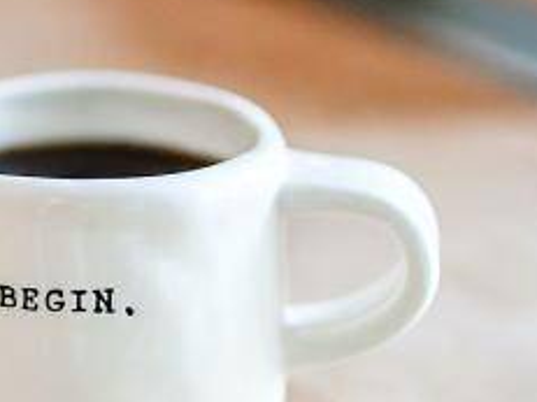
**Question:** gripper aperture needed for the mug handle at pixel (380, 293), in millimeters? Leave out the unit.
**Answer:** 35

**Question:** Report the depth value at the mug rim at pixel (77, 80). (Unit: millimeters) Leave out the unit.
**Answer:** 611

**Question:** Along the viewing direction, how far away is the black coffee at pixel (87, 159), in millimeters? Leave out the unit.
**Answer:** 596

